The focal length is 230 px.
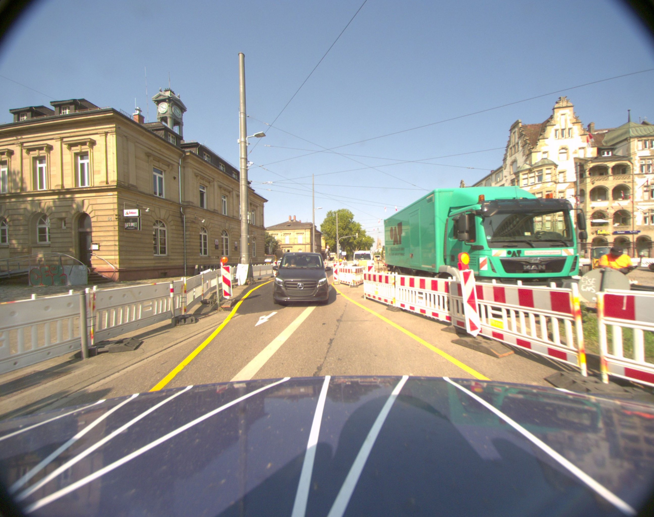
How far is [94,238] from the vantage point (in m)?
14.3

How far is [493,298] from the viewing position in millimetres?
3744

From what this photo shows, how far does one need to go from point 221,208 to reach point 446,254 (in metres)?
22.8

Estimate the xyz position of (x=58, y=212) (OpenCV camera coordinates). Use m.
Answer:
(-17.31, -3.08, 14.71)

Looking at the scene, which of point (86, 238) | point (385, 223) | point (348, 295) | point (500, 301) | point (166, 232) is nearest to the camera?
point (500, 301)

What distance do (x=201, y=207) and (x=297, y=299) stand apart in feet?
68.4

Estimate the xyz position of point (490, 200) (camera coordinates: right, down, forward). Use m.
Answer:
(3.95, -1.48, 5.60)

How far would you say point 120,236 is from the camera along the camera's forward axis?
14.2 m

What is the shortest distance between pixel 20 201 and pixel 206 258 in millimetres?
11546

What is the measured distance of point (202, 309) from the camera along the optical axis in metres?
7.76

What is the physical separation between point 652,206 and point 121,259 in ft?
200

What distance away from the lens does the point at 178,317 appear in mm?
5973

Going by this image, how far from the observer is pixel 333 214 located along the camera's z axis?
75.9 metres

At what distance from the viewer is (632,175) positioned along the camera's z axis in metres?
32.1

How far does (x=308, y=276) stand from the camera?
25.1 ft

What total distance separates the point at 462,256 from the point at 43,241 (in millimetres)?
25013

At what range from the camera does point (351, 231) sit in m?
71.1

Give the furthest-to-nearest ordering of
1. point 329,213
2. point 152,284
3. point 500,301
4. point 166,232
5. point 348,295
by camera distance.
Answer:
point 329,213 → point 166,232 → point 152,284 → point 348,295 → point 500,301

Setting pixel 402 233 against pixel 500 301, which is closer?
pixel 500 301

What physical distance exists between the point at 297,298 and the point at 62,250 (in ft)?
58.7

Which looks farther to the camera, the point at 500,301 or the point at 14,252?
the point at 14,252

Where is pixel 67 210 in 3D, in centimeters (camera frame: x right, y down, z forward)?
(-1654, -319, 1456)

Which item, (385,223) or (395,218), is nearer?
(395,218)
